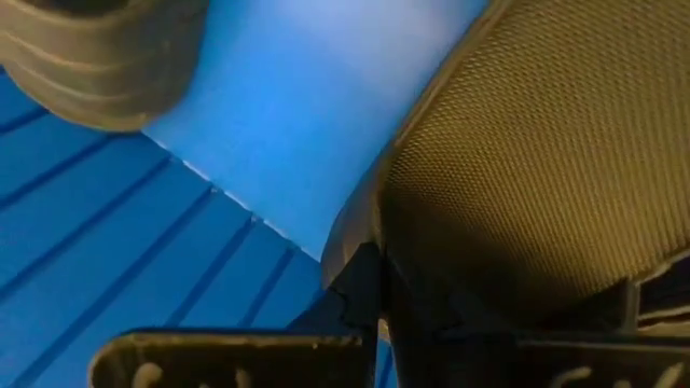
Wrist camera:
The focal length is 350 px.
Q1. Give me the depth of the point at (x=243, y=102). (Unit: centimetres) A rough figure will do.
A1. About 19 centimetres

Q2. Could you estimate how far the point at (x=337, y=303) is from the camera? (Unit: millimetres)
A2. About 66 millimetres

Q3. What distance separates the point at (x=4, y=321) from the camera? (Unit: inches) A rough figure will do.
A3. About 6 inches

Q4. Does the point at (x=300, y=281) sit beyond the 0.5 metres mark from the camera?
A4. No

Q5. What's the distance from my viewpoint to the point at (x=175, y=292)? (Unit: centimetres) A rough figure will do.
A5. About 19 centimetres

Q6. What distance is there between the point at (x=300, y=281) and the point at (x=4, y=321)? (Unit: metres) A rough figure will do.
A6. About 0.14 metres

